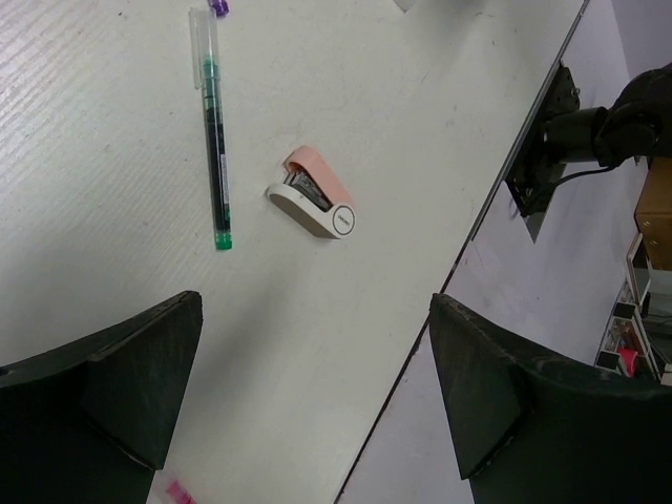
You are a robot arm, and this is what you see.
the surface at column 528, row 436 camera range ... 7.4cm.
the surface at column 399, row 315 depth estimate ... 38.1cm.
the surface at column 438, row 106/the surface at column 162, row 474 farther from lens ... The surface at column 438, row 106.
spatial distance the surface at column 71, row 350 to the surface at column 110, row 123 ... 16.6cm.
